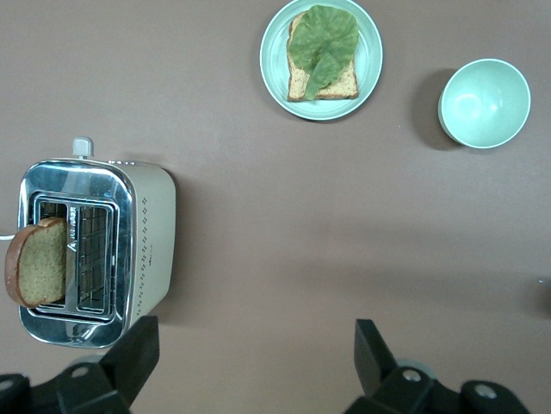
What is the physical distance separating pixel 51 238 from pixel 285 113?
393 mm

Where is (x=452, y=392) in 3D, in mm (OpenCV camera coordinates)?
(55, 57, 104)

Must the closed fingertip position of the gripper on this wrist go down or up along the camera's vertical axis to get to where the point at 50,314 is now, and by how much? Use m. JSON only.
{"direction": "down", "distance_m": 0.075}

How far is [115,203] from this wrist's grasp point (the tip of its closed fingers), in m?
0.326

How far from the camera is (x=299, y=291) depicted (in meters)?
0.607

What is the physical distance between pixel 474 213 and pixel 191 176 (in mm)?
503

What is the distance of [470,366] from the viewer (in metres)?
0.613

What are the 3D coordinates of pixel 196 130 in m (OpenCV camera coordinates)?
(-0.142, -0.139, 0.581)

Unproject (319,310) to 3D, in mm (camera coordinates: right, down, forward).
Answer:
(76, 181, 610)

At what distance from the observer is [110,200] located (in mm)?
416

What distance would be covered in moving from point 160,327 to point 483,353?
1.972ft

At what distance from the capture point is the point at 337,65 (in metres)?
0.532

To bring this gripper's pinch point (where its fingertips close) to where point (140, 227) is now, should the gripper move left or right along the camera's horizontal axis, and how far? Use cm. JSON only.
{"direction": "left", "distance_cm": 17.3}

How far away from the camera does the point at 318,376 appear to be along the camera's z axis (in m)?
0.625

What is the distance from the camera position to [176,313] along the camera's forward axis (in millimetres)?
620

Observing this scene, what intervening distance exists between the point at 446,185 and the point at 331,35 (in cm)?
31.8

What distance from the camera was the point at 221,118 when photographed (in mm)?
577

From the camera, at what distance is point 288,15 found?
21.40 inches

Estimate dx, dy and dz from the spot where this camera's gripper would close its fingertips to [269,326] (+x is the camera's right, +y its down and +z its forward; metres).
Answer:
(-0.007, 0.152, 0.453)

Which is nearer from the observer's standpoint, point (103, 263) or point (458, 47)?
point (103, 263)

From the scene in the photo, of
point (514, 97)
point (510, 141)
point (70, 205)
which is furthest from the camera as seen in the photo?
point (510, 141)

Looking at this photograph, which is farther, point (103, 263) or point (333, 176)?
point (333, 176)

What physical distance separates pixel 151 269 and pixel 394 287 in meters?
0.415

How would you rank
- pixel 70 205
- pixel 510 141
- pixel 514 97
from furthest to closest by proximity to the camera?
pixel 510 141 > pixel 514 97 > pixel 70 205

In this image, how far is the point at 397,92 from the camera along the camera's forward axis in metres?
0.563

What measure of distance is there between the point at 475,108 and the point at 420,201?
0.582ft

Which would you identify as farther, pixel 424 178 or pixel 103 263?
pixel 424 178
